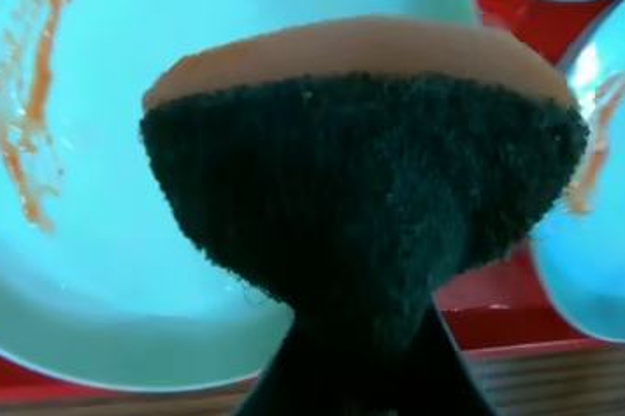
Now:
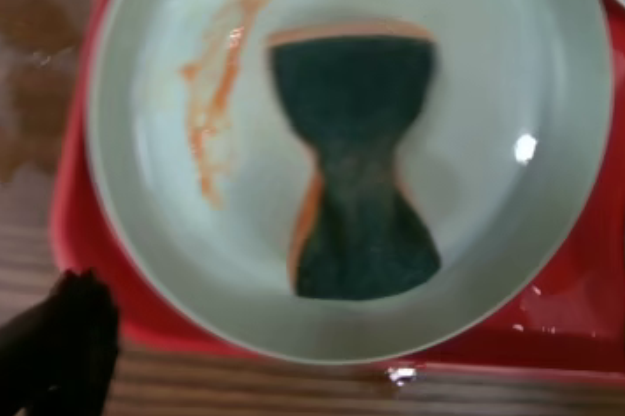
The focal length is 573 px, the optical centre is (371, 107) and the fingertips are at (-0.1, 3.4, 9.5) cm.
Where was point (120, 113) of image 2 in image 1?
out of view
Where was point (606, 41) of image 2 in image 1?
[473, 3]
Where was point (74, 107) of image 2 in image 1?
out of view
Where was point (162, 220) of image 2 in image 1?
out of view
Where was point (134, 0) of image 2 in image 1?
out of view
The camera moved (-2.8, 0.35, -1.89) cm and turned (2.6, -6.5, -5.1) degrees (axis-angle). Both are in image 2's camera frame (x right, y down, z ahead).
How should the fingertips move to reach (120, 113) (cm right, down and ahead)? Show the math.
Same point in image 1: out of view, so can't triangulate
Estimated depth ≈ 18.1 cm
Right of the camera = (x - centre x) × depth / focal length = (120 - 371) × 18.1 / 573 = -7.9 cm
Down from the camera = (y - centre y) × depth / focal length = (113 - 107) × 18.1 / 573 = 0.2 cm
Offset = (right, down, depth) - fingertips = (-7.9, 0.2, 18.1) - (-0.1, 3.4, 9.5) = (-7.8, -3.2, 8.6) cm
Between the fingers? no
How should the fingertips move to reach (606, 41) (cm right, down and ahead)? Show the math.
Same point in image 1: (473, 3)
Lens distortion: small
Without the rotation = (473, 3) rotated by (-2.6, 6.5, 5.1) degrees = (549, 40)
Parallax in x = 549 - 606 = -57 px
Pixels from centre = 549 - 371 = 178 px
Depth = (focal length × move right - pixels from centre × move ahead) / parallax = (573 × (-2.8) - 178 × (-1.89)) / (-57) = (-1604.4 - (-336.42)) / (-57) = -1267.98 / (-57) = 22.2 cm
Right of the camera = (x - centre x) × depth / focal length = (606 - 371) × 22.2 / 573 = 9.1 cm
Down from the camera = (y - centre y) × depth / focal length = (41 - 107) × 22.2 / 573 = -2.6 cm
Offset = (right, down, depth) - fingertips = (9.1, -2.6, 22.2) - (-0.1, 3.4, 9.5) = (9.2, -6.0, 12.7) cm
Between the fingers? no
